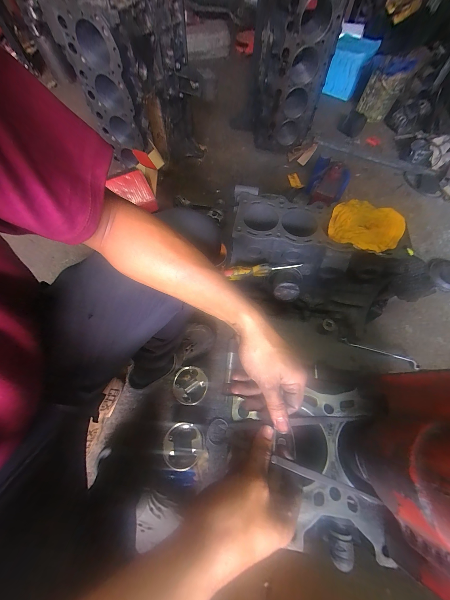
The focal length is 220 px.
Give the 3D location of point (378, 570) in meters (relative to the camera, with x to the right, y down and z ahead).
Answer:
(0.326, 0.574, 0.467)

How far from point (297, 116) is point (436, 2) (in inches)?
46.82

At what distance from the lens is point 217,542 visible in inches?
7.10

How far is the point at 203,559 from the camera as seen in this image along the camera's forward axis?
0.174m

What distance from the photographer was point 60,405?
1.037 feet

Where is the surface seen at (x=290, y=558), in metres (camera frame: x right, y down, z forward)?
(0.143, 0.568, 0.483)

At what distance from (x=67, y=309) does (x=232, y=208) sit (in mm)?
740

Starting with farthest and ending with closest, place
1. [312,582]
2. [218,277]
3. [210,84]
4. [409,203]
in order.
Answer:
[409,203], [210,84], [312,582], [218,277]

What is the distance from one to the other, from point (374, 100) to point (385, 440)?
1.439m

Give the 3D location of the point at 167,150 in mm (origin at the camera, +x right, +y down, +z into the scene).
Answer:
(-250, -653, 958)

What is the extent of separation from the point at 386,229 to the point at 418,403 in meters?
0.454

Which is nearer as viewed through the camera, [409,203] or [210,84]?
[210,84]

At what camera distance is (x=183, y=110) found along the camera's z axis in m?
0.936

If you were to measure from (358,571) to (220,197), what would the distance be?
116.3cm

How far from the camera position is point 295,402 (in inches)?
10.33

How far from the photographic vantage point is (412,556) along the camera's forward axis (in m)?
0.222

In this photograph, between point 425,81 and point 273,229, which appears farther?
point 425,81

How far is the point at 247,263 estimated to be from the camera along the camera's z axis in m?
0.605

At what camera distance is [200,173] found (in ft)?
3.396

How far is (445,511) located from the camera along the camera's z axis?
5.77 inches

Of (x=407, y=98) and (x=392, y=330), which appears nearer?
(x=392, y=330)

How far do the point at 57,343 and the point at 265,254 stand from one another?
1.499ft

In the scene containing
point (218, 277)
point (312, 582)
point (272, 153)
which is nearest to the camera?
point (218, 277)
